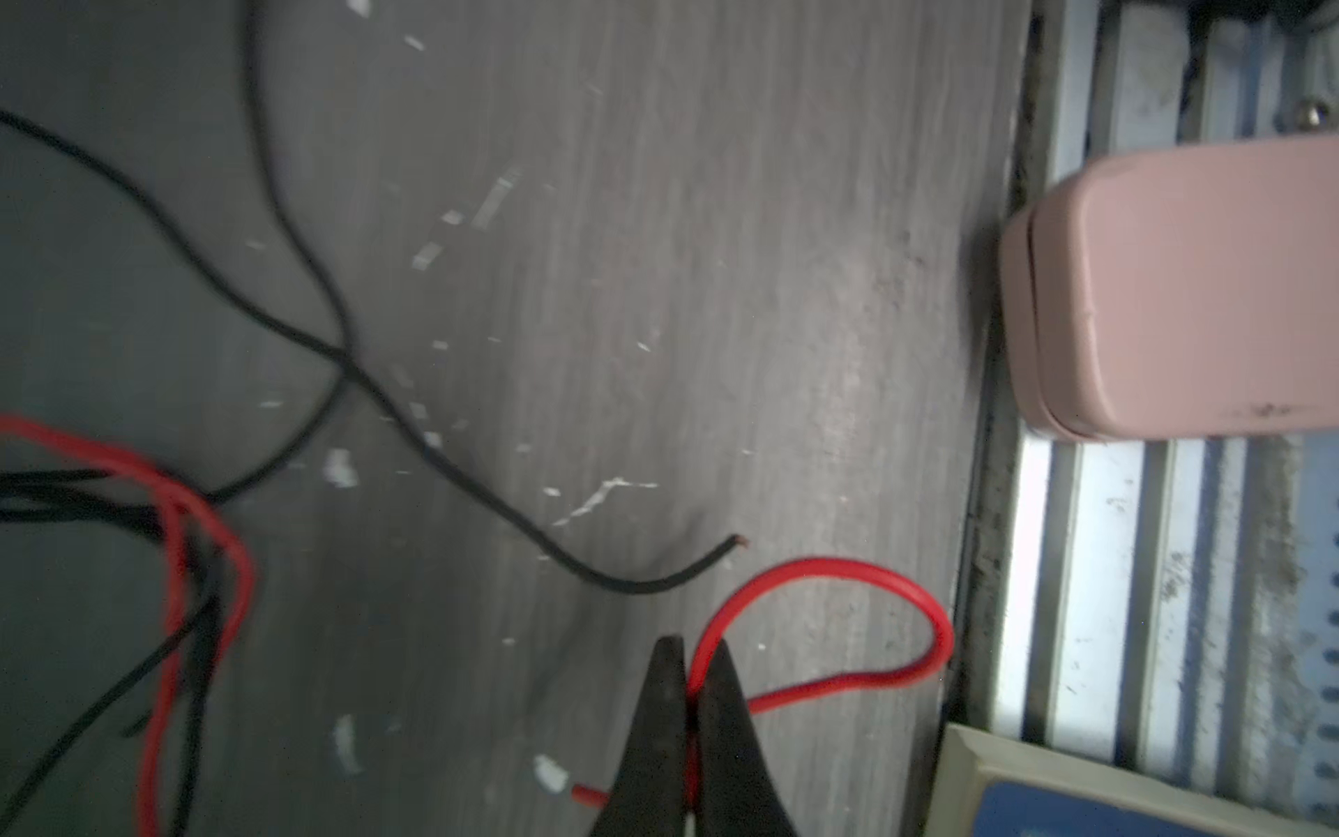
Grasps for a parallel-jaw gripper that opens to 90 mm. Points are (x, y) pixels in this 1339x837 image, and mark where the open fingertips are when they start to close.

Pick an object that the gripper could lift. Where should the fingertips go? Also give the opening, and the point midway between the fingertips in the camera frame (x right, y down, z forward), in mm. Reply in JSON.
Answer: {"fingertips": [[860, 621], [894, 525]], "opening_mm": 28, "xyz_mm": [58, 47, 138]}

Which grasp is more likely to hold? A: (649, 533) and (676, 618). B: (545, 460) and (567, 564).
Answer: A

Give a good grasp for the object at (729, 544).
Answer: [[645, 524], [665, 629]]

